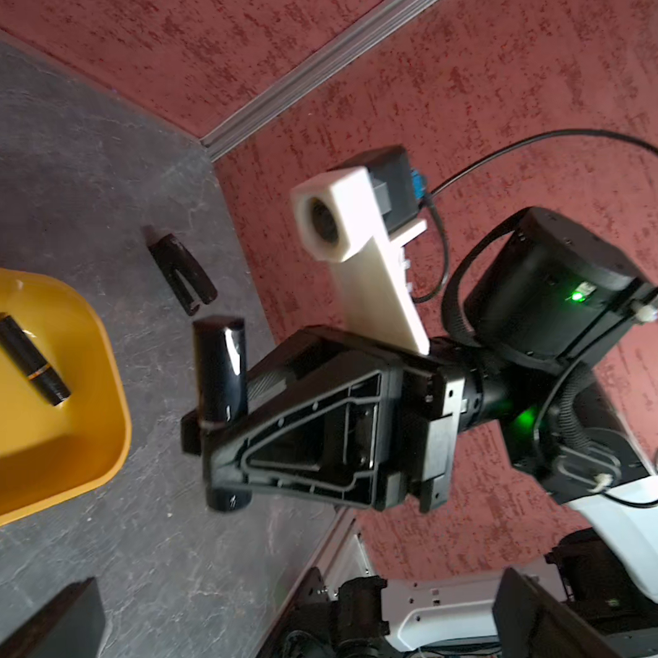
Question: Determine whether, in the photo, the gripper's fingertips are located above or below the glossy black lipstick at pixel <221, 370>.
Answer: below

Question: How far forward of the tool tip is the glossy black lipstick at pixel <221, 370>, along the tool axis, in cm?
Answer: 7.6 centimeters

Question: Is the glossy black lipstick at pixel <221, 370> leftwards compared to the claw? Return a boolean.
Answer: true

